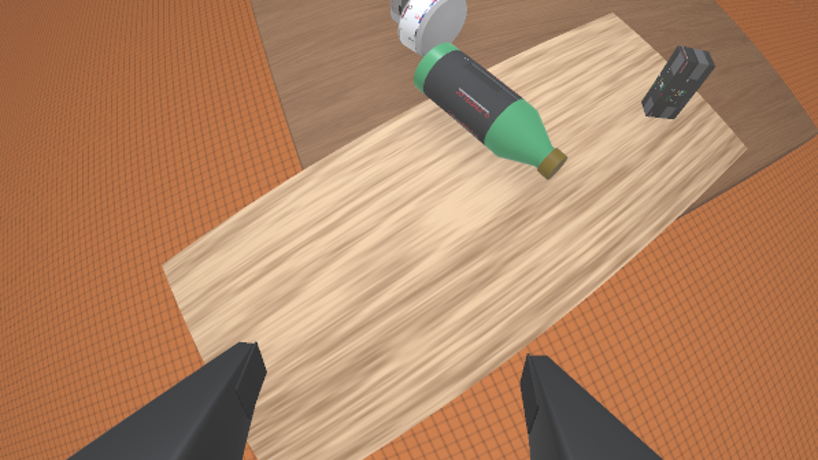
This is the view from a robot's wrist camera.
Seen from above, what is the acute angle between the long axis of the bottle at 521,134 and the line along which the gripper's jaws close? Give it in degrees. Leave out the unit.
45
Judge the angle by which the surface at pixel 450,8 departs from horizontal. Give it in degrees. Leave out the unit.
89
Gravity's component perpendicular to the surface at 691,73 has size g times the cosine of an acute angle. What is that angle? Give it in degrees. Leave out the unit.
90
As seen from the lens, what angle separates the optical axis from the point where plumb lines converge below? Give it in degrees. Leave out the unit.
21
